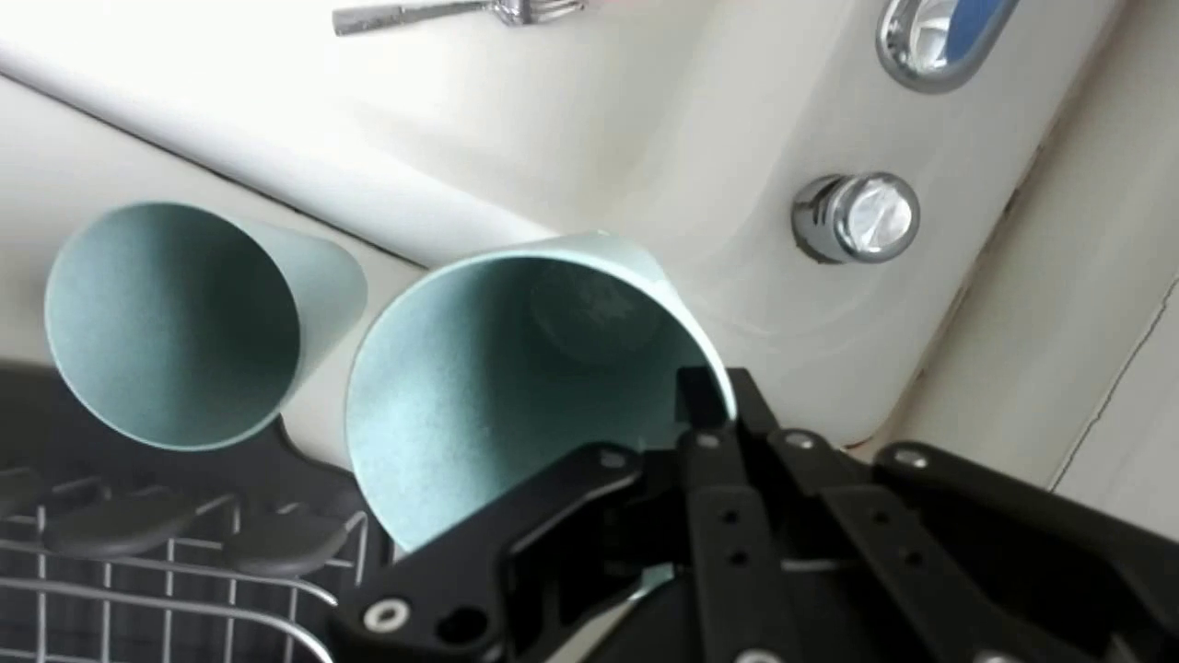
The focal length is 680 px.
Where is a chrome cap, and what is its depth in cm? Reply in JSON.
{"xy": [865, 216], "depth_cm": 29.8}
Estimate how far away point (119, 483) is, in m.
0.344
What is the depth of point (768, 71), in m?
0.342
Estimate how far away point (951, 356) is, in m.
0.355
